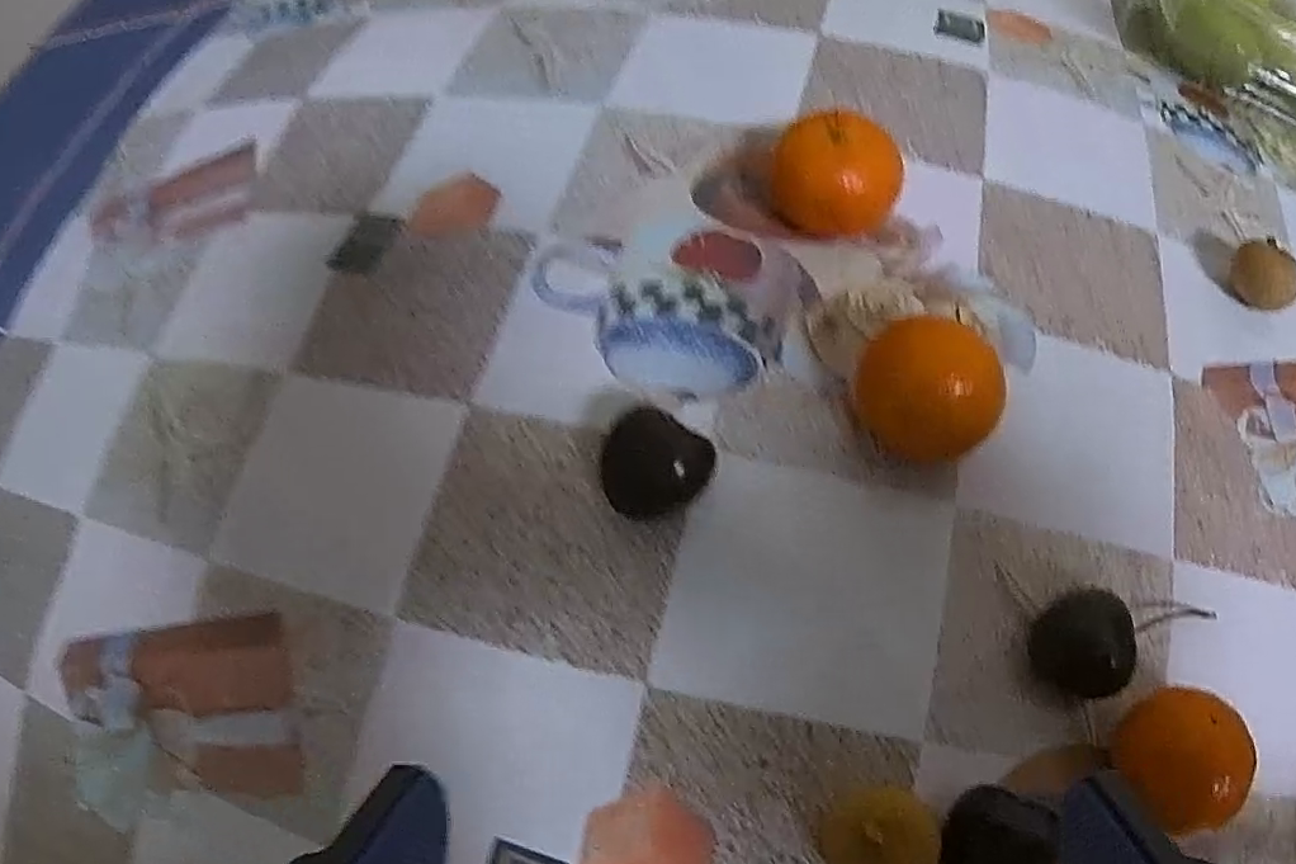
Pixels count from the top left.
Q1. Tell me the distance from the camera to the dark heart-shaped fruit at (653, 459).
A: 10.3 centimeters B: 17.8 centimeters C: 3.4 centimeters D: 5.9 centimeters
A1. B: 17.8 centimeters

Q2. Estimate the dark heart-shaped fruit at (653, 459)'s real width, not how big it looks in the image.
A: 2.5 centimeters B: 4.2 centimeters
A2. A: 2.5 centimeters

Q3. teleop here, will the orange at (927, 379) fit between the pads at 2 centimeters open?
A: Yes B: No
A3. B: No

Q4. From this vantage point, how far off is the orange at (927, 379)?
A: 17.5 centimeters B: 9.2 centimeters
A4. A: 17.5 centimeters

